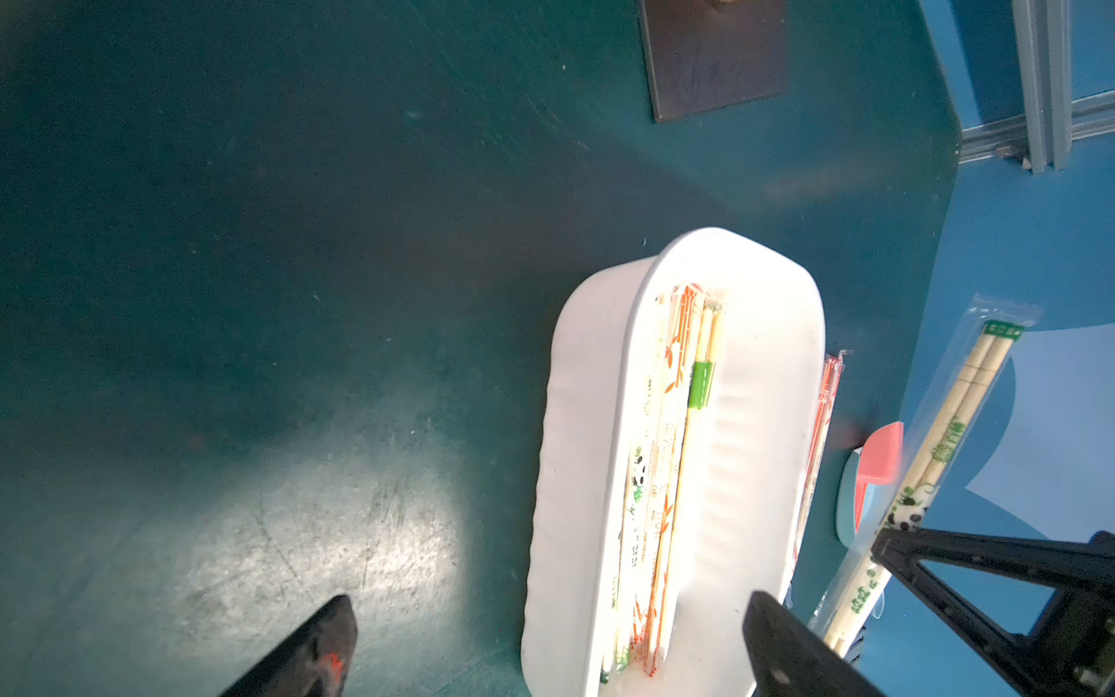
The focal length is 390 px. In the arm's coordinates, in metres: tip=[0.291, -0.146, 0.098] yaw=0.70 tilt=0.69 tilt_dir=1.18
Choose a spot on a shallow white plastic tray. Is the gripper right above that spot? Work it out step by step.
Shallow white plastic tray: pixel (768, 369)
Going straight down, the gripper lands at: (433, 465)
Offset right in the picture ≈ 0.190 m
Offset up in the picture ≈ 0.023 m
Picture right, in the arm's axes = (cos(yaw), sin(yaw)) = (cos(0.70), sin(0.70)) = (0.765, 0.644)
Picture up, in the arm's axes = (-sin(yaw), cos(yaw)) = (-0.644, 0.765)
Move = offset right * picture right + offset up * picture up = 0.190 * (0.765, 0.644) + 0.023 * (-0.644, 0.765) = (0.131, 0.140) m
Goal = tip + move = (0.291, -0.146) + (0.131, 0.140) = (0.422, -0.006) m
Distance to move = sqrt(0.131^2 + 0.140^2) = 0.192 m
Lined up (within 0.02 m)? 0.192 >= 0.02, so no
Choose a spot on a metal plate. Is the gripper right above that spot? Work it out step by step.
Metal plate: pixel (714, 47)
Going straight down, the gripper lands at: (433, 465)
Offset right in the picture ≈ 0.169 m
Offset up in the picture ≈ 0.193 m
Picture right, in the arm's axes = (cos(yaw), sin(yaw)) = (cos(0.70), sin(0.70)) = (0.765, 0.644)
Picture up, in the arm's axes = (-sin(yaw), cos(yaw)) = (-0.644, 0.765)
Move = offset right * picture right + offset up * picture up = 0.169 * (0.765, 0.644) + 0.193 * (-0.644, 0.765) = (0.005, 0.256) m
Goal = tip + move = (0.291, -0.146) + (0.005, 0.256) = (0.296, 0.110) m
Distance to move = sqrt(0.005^2 + 0.256^2) = 0.256 m
Lined up (within 0.02 m)? 0.256 >= 0.02, so no
